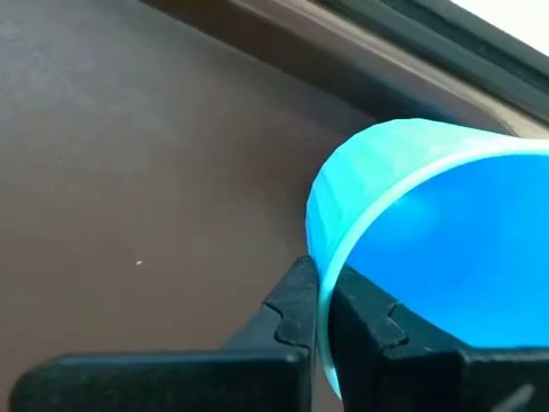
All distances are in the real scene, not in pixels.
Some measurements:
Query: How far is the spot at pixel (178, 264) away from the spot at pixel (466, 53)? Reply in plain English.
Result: Approximately 15.8 cm.
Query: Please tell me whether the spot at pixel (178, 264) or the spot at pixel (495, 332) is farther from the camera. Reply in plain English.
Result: Looks like the spot at pixel (178, 264).
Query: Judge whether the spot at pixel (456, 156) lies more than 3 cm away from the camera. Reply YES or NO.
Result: YES
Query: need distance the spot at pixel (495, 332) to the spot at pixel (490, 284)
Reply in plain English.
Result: Somewhere around 1.8 cm.
